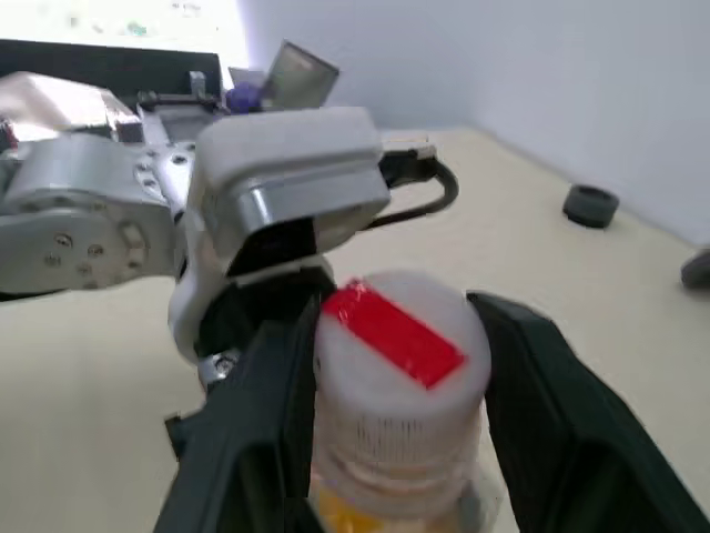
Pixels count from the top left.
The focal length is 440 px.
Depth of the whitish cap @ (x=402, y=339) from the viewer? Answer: Close to 3.4 inches.
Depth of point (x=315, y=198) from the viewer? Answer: Close to 4.0 inches.
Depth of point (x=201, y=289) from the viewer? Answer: Close to 5.9 inches.
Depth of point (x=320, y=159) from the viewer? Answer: Close to 4.0 inches.
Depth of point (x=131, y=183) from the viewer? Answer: Close to 6.9 inches.
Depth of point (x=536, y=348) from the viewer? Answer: Close to 2.8 inches.
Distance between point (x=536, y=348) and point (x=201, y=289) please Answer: The distance is about 4.4 inches.
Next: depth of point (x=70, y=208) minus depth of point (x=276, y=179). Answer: It's 2.5 inches deeper.
